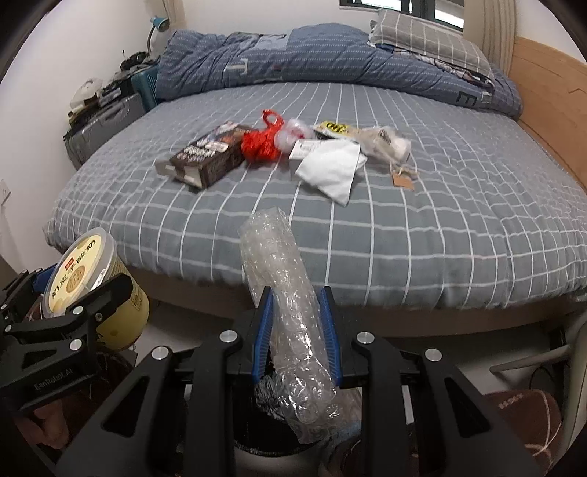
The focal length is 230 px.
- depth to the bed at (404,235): 25.6 centimetres
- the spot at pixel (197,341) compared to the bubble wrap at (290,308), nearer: the bubble wrap at (290,308)
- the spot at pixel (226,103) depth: 71.2 centimetres
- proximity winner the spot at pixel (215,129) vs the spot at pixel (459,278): the spot at pixel (459,278)
